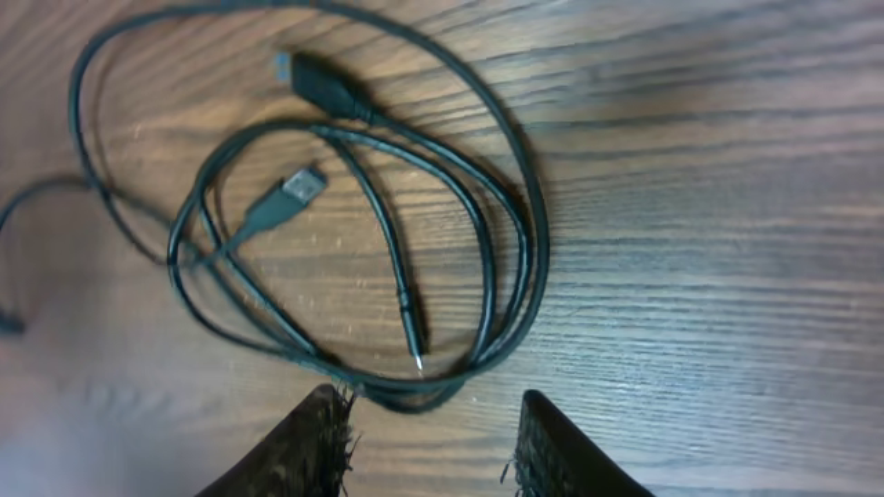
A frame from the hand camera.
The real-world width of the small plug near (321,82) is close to 16 mm.
